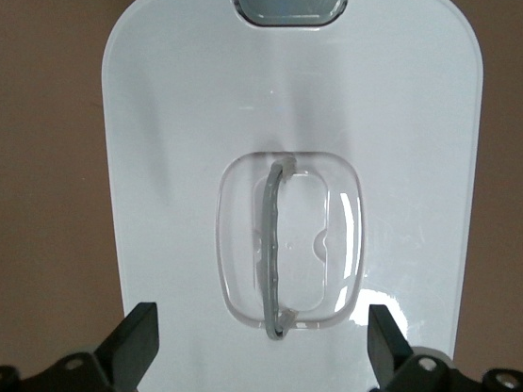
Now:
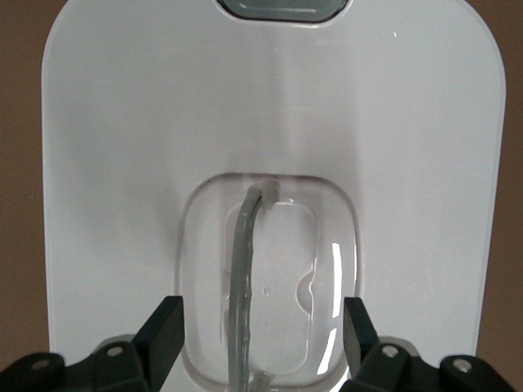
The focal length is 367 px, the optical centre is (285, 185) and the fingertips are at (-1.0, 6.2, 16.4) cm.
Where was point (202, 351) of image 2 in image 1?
[240, 296]
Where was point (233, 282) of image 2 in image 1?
[262, 239]
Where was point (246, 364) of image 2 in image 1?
[276, 301]
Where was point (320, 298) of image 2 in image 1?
[333, 250]
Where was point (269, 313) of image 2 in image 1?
[291, 263]
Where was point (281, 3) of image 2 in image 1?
[290, 11]
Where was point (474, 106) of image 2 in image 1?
[455, 90]
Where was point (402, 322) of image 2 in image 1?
[400, 266]
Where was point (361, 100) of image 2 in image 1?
[360, 89]
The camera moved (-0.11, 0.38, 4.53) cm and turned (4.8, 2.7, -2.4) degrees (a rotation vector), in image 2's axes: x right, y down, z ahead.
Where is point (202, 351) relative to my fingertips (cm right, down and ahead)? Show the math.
Match in image 1: (240, 296)
Lens distortion: small, but the shift is too small to rely on once the turn is undone
Depth ≈ 20.3 cm
Right of the camera ≈ -4.7 cm
Down from the camera ≈ 9.3 cm
Offset = (right, down, depth) - fingertips = (-4.7, 9.3, 20.3) - (-1.0, 6.2, 16.4) = (-3.7, 3.1, 3.9) cm
If I closed now, would that point be between the fingertips? no
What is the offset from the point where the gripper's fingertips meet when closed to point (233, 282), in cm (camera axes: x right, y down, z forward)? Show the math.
Match in image 1: (262, 239)
Lens distortion: small, but the shift is too small to rely on once the turn is undone
Depth ≈ 18.9 cm
Right of the camera = (x - centre x) * depth / focal length = (233 - 285) * 18.9 / 367 = -2.7 cm
Down from the camera = (y - centre y) * depth / focal length = (282 - 185) * 18.9 / 367 = 5.0 cm
Offset = (right, down, depth) - fingertips = (-2.7, 5.0, 18.9) - (-1.0, 6.2, 16.4) = (-1.7, -1.2, 2.5) cm
If I closed now, would that point be between the fingertips? no
